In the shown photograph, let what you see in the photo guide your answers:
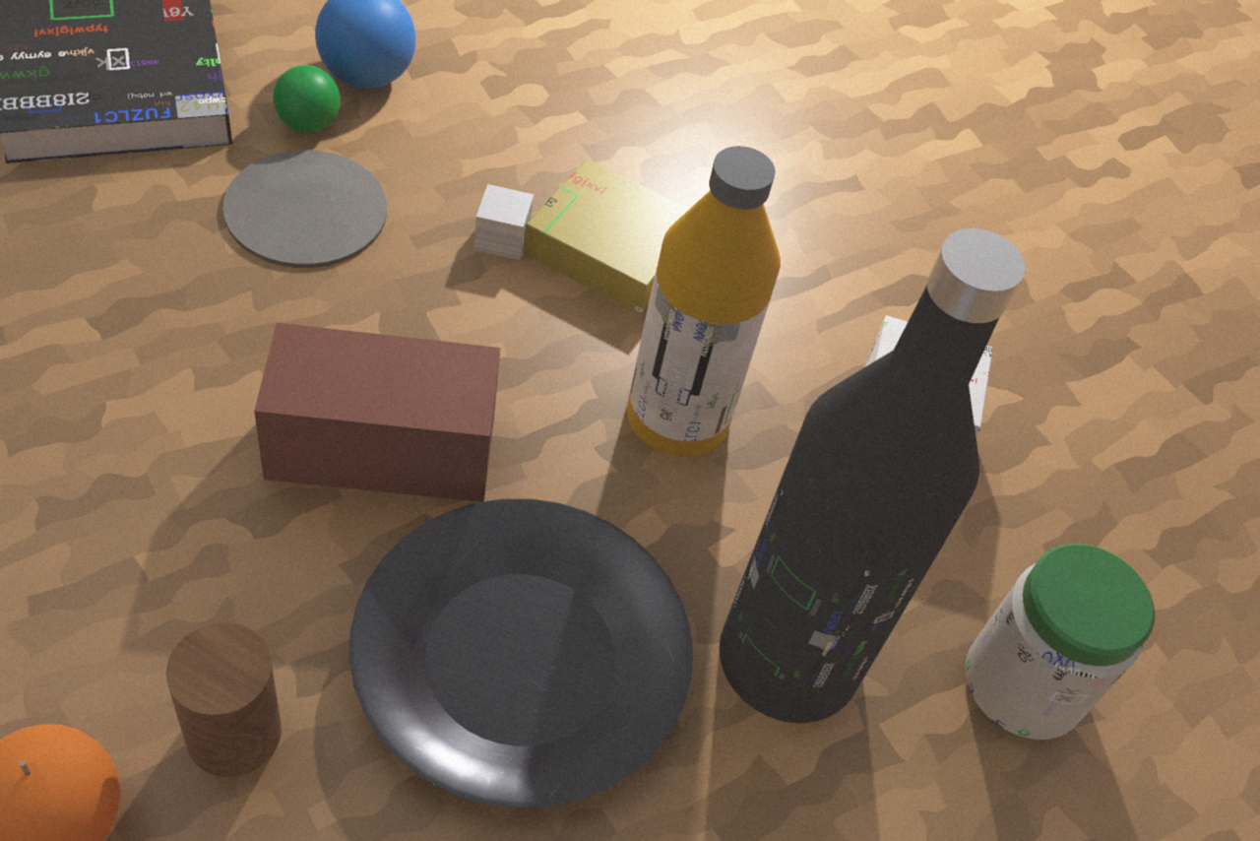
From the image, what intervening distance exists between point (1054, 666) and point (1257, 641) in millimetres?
188

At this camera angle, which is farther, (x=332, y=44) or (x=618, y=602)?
(x=332, y=44)

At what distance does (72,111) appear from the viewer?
0.855 m

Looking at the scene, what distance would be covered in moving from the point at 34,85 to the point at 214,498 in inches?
12.71

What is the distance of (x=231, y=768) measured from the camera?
0.636 meters

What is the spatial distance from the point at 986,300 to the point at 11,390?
54.1cm

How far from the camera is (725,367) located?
730 millimetres

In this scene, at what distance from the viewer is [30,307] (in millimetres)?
792

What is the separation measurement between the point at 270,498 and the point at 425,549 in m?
0.094

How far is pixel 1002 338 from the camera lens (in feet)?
2.888

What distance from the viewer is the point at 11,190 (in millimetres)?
843

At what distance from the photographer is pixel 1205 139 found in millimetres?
1032

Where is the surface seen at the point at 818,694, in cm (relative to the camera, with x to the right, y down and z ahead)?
(9.2, 13.4, 67.3)

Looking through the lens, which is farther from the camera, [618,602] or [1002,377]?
[1002,377]

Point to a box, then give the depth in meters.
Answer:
[603,233], 0.851 meters

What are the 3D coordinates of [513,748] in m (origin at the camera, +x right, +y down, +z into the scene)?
(-0.056, 0.159, 0.665)

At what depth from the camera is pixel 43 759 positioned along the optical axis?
0.578 meters

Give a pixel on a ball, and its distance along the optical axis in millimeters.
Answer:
(306, 98), 876 millimeters
